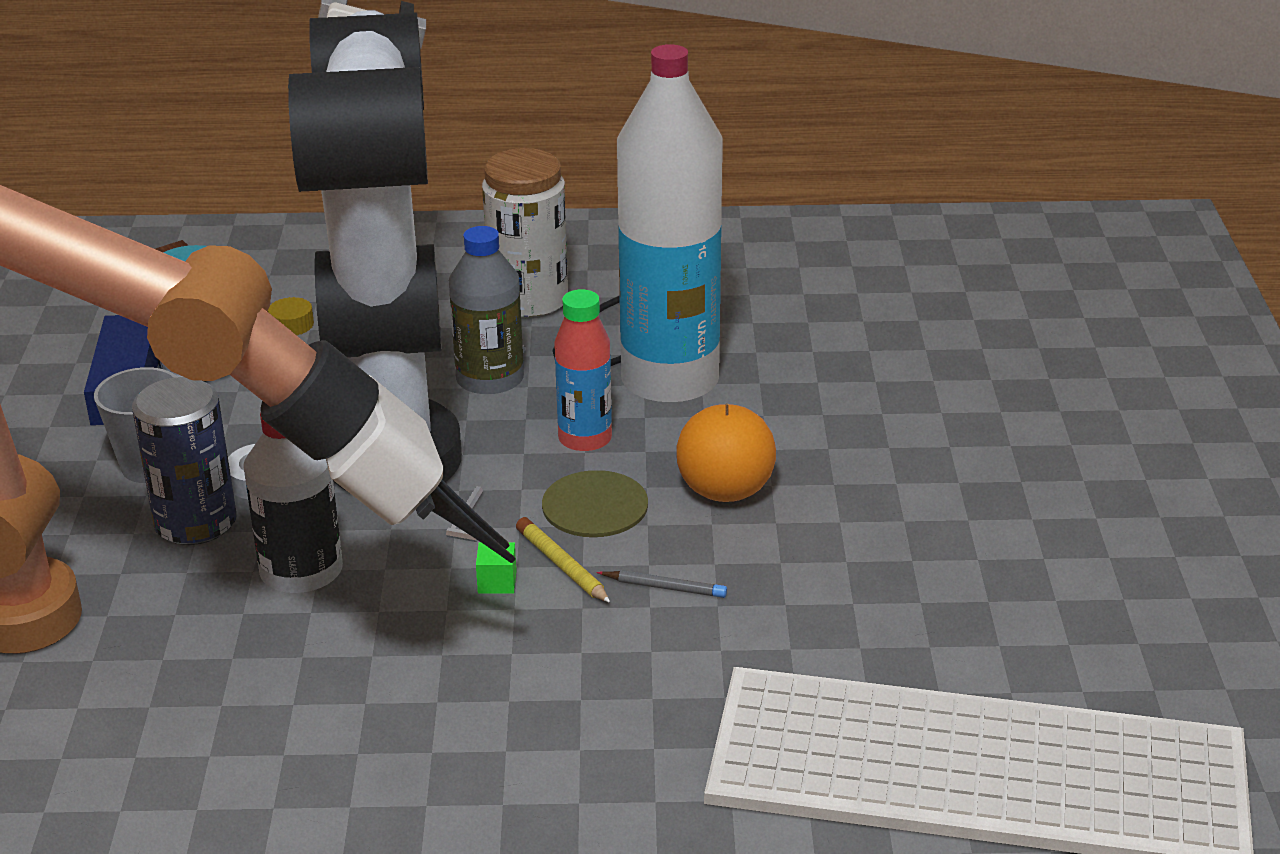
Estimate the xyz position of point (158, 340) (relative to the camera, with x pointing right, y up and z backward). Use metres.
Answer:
(-0.309, 0.055, -1.277)

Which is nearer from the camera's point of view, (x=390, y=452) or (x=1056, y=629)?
(x=390, y=452)

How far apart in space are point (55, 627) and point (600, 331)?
0.489 m

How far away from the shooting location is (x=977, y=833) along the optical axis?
131.1 centimetres

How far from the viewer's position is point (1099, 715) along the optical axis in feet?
4.560

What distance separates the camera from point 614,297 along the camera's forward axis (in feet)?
6.240

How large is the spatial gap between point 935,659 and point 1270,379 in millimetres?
507

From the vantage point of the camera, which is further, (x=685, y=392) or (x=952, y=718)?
(x=685, y=392)

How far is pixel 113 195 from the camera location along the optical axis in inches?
144.78

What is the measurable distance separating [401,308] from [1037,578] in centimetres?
53.6

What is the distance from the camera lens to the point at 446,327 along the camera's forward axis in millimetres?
1860

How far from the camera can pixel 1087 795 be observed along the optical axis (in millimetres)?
1326

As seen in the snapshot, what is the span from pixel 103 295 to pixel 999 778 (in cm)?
67.3

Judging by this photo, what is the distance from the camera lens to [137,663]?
1471mm

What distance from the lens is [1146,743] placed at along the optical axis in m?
1.366

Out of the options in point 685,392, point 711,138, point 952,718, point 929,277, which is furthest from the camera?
point 929,277

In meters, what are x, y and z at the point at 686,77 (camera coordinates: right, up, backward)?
(0.038, 0.284, -1.618)
